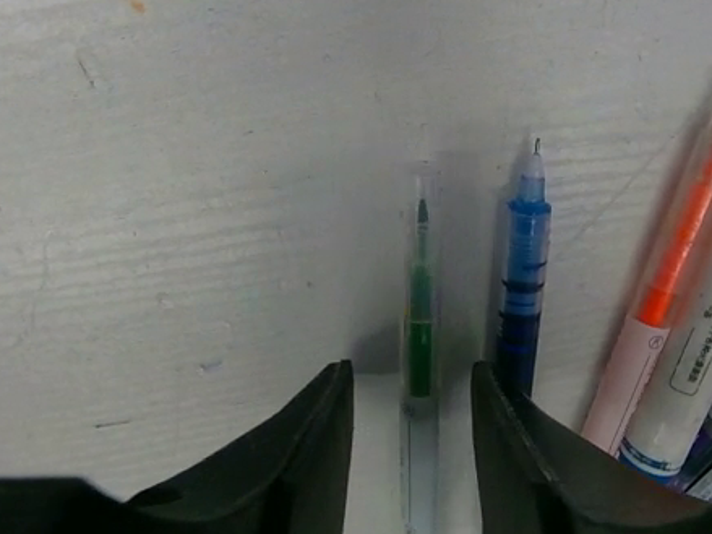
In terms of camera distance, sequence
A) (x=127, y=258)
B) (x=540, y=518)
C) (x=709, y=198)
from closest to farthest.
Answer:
(x=540, y=518), (x=709, y=198), (x=127, y=258)

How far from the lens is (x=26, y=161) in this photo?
14.0cm

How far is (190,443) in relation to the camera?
169mm

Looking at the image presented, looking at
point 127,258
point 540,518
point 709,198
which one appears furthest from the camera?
point 127,258

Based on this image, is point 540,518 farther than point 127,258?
No

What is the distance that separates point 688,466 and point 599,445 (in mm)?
26

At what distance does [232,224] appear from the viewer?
142 millimetres

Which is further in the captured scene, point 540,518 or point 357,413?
point 357,413

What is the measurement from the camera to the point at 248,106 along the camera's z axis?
0.432ft

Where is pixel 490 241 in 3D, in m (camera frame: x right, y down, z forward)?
(0.030, -0.006, 0.139)

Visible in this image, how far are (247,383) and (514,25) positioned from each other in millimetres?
102

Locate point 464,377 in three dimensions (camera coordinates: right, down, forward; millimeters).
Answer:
(27, 27, 155)

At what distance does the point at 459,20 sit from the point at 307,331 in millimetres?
77

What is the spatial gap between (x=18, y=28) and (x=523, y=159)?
4.04 inches

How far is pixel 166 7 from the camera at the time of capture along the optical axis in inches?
4.92

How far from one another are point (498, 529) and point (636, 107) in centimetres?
8.6

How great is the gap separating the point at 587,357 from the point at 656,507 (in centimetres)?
8.7

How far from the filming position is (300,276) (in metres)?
0.15

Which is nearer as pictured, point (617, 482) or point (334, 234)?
point (617, 482)

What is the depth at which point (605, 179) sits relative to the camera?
0.13m

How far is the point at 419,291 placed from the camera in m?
0.14

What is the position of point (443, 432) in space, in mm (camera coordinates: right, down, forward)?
(23, 42, 162)

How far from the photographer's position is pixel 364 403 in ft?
0.52
